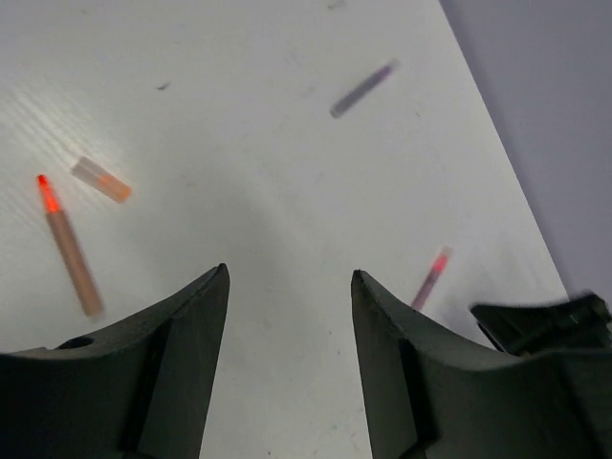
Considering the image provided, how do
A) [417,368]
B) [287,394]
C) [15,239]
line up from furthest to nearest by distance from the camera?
[287,394] → [15,239] → [417,368]

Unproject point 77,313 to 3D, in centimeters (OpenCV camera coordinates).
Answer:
(-16.1, 5.8, 26.3)

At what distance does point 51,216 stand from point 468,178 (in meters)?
0.49

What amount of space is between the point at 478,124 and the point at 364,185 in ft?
0.81

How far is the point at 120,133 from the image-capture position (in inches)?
10.95

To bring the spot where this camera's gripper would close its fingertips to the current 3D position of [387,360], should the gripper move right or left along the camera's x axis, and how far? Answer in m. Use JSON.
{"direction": "right", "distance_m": 0.025}

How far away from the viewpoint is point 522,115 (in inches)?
21.18

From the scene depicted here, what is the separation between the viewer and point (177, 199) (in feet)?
0.99

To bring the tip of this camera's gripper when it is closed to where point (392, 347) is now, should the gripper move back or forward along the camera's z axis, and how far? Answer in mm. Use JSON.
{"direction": "back", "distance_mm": 68}

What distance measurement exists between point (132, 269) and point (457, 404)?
277 millimetres

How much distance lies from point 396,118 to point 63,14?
33.5cm

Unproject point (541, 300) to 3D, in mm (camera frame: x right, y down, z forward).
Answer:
(419, 121, 654)

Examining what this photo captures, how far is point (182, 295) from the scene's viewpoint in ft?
0.36

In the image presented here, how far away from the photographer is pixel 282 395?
35.9cm

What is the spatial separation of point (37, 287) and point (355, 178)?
30.0cm

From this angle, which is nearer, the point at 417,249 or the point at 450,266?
the point at 417,249

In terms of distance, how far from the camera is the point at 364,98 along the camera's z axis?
1.367 feet

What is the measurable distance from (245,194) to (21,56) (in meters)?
0.18

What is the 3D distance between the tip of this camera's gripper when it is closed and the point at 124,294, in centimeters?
18.6

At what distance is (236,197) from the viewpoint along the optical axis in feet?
1.09

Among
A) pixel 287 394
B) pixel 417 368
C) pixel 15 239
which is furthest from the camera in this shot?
pixel 287 394

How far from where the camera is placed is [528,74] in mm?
495

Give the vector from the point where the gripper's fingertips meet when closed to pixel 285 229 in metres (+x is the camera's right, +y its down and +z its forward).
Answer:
(-0.012, -0.021, 0.210)

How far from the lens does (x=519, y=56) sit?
48.7cm

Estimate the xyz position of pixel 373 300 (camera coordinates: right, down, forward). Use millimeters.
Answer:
(20, 20, 108)

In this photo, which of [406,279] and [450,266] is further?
[450,266]

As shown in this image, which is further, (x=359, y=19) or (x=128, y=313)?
(x=359, y=19)
